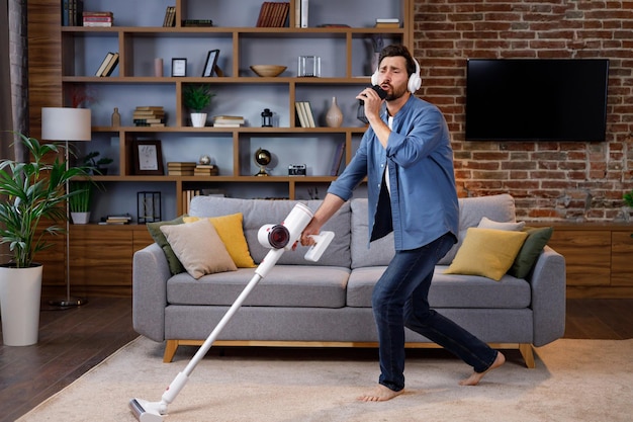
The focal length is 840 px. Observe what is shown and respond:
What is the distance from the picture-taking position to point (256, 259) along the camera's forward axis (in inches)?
187

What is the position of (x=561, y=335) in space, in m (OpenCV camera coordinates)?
(1.21, 0.61, 4.14)

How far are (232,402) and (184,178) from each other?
3.01m

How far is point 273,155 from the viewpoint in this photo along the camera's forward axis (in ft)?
21.6

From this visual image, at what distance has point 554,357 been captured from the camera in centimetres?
433

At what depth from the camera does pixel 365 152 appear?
3.57 m

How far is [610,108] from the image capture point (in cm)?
659

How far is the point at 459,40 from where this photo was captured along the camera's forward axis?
657cm

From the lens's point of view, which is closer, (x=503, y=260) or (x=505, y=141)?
(x=503, y=260)

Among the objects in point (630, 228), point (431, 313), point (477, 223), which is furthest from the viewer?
point (630, 228)

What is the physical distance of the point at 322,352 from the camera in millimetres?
4449

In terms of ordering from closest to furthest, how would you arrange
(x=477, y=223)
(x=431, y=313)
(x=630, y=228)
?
1. (x=431, y=313)
2. (x=477, y=223)
3. (x=630, y=228)

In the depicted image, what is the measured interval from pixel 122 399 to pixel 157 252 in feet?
3.03

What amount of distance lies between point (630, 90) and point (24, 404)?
5.13 m

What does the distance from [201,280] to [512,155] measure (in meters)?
3.33

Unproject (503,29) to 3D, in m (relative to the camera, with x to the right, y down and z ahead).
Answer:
(1.46, -1.42, 6.57)

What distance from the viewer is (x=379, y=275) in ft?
14.2

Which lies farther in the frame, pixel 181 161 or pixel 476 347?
pixel 181 161

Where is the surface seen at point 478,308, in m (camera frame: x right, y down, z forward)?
(0.80, 0.48, 4.16)

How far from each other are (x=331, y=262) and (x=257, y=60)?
234 cm

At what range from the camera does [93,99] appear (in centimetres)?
652

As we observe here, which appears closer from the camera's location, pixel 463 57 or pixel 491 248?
pixel 491 248

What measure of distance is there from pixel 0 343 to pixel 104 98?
8.34ft
